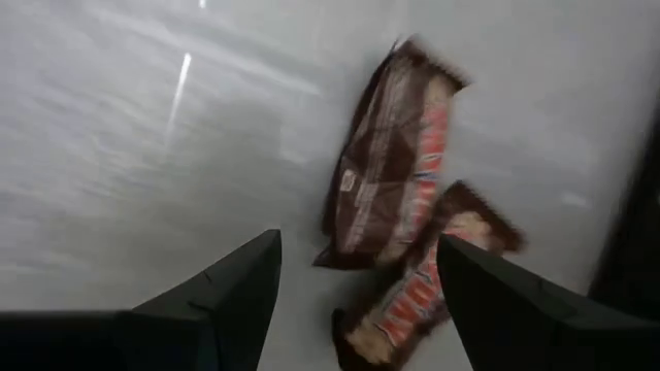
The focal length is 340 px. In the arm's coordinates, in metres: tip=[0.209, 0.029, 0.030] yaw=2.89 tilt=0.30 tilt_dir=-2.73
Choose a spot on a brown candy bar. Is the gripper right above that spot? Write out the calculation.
Brown candy bar: at (386, 184)
Where the gripper would land: (341, 221)
Offset right in the picture ≈ 0.018 m
Offset up in the picture ≈ 0.015 m
Picture right, in the arm's axes = (cos(yaw), sin(yaw)) = (cos(2.89), sin(2.89)) = (-0.969, 0.249)
Picture up, in the arm's axes = (-sin(yaw), cos(yaw)) = (-0.249, -0.969)
Move = offset right × picture right + offset up × picture up = 0.018 × (-0.969, 0.249) + 0.015 × (-0.249, -0.969) = (-0.021, -0.010) m
New position = tip + move = (0.209, 0.029) + (-0.021, -0.010) = (0.188, 0.019) m
Length of the move = √((-0.021)² + (-0.010)²) = 0.023 m
Lined up (within 0.02 m)? 0.023 ≥ 0.02, so no
